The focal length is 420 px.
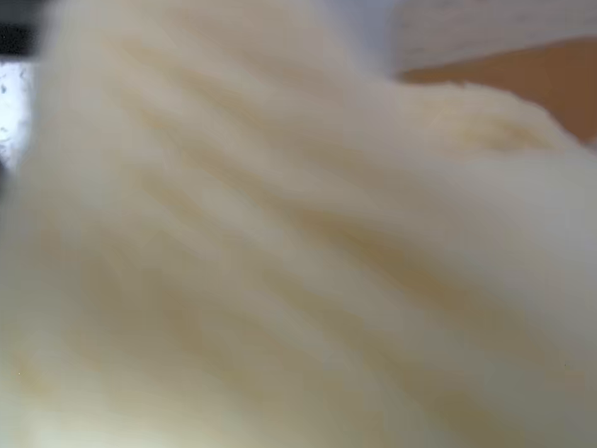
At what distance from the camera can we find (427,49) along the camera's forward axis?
0.080m

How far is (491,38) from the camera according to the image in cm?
7.5

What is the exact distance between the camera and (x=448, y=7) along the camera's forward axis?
76 mm

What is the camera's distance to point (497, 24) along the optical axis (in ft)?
0.242

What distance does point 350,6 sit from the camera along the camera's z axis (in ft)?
0.273

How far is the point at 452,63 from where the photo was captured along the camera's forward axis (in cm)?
7.9

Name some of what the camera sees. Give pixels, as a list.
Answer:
- pale yellow cloth [293,265]
